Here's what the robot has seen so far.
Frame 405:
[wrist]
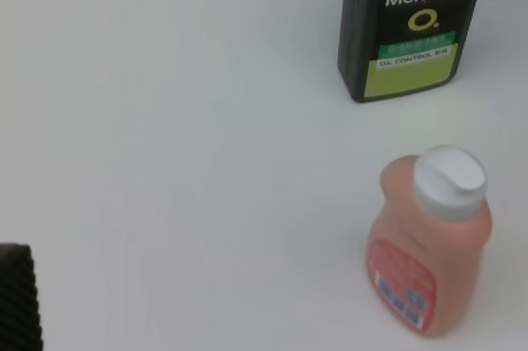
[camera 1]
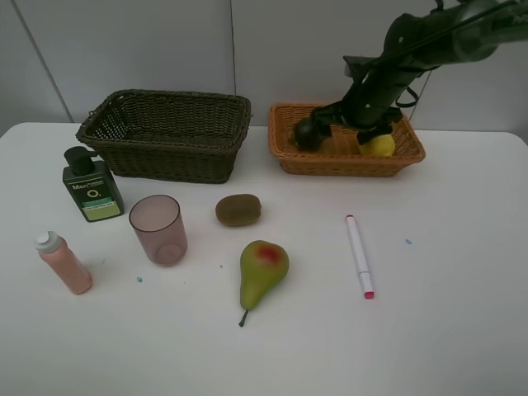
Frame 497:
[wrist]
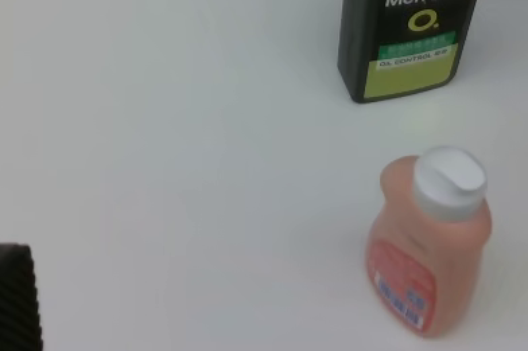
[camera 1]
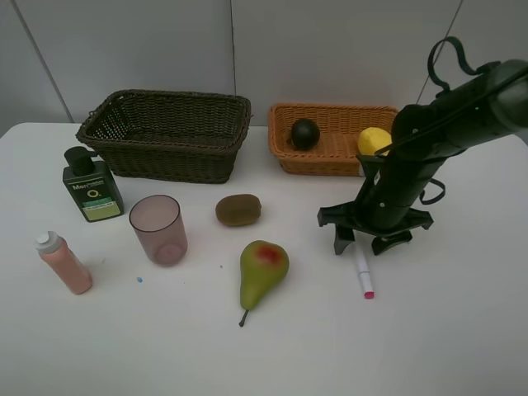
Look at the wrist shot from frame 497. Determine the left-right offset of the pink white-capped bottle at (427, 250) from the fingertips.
6.7 centimetres to the right
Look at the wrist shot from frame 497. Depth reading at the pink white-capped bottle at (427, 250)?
38.2 centimetres
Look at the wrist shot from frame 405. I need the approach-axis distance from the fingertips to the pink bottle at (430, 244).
21.4 centimetres
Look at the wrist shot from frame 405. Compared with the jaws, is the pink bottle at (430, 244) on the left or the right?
Right
